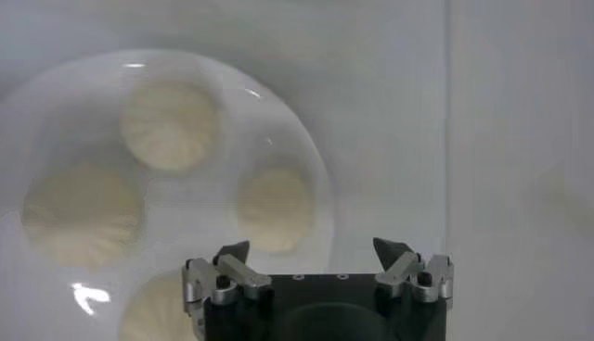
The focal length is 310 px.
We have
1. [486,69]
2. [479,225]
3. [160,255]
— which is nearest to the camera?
[160,255]

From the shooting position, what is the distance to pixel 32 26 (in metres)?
0.25

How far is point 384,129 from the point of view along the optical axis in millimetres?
392

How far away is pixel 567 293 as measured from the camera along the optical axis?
41.3 centimetres

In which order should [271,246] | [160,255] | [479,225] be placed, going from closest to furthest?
[160,255] < [271,246] < [479,225]

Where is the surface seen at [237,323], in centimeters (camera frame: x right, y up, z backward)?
(-2.7, -6.4, -13.1)

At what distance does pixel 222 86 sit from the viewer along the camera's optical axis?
0.962 ft

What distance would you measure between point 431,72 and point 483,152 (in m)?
0.13

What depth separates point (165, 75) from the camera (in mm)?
272

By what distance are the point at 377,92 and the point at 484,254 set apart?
0.26 meters

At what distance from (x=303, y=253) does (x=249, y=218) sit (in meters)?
0.07

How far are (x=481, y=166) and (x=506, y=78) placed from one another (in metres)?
0.16

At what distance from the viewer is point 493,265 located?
406 mm

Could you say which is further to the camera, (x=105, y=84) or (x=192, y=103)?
(x=192, y=103)

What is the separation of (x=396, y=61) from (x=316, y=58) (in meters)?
0.12

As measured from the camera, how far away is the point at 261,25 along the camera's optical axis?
0.33 m

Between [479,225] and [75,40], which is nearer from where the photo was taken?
[75,40]

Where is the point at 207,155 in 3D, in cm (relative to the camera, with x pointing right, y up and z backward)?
(-8.9, 2.0, -29.5)

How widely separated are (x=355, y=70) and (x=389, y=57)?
0.06 meters

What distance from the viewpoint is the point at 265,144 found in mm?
314

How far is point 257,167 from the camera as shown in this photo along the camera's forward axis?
313mm

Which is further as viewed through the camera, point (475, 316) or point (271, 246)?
point (475, 316)

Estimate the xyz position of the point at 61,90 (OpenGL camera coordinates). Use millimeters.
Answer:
(-188, 68, -239)
